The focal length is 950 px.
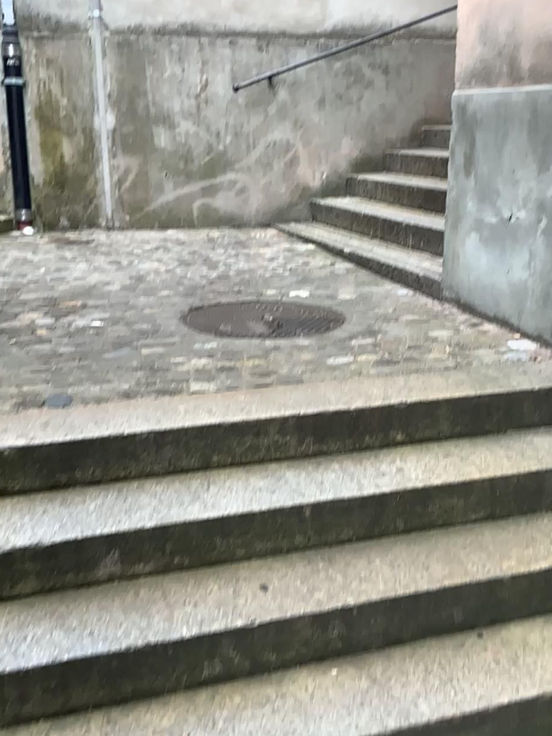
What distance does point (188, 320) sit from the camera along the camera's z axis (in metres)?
4.21

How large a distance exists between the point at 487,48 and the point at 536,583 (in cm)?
231

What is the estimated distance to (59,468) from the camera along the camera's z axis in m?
2.80

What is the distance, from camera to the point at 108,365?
3.55m

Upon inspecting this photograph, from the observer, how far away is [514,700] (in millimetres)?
2343

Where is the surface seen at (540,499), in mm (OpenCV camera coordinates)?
(835, 413, 2977)

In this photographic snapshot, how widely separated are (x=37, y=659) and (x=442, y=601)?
1.06 meters

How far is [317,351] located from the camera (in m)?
3.72

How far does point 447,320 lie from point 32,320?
1.85m

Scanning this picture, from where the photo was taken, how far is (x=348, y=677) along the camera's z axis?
2.44 metres

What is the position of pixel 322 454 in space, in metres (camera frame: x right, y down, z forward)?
(0.15, 0.27, 2.98)

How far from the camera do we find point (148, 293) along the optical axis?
15.6 feet

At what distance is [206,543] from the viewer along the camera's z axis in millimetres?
2659

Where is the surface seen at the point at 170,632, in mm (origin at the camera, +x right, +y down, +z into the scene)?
(-256, 647, 2354)

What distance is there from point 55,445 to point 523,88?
227 cm

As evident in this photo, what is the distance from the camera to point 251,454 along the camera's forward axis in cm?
293
